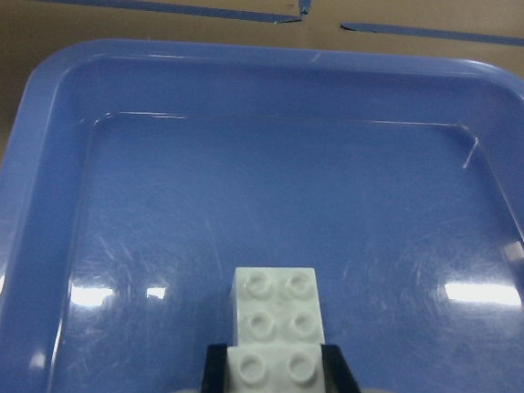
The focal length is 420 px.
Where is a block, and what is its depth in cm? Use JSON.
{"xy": [275, 298], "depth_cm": 16.4}
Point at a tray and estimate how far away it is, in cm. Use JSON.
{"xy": [168, 164], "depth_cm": 21.6}
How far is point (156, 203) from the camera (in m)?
0.204
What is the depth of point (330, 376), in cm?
13.8
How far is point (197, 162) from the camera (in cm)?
21.9
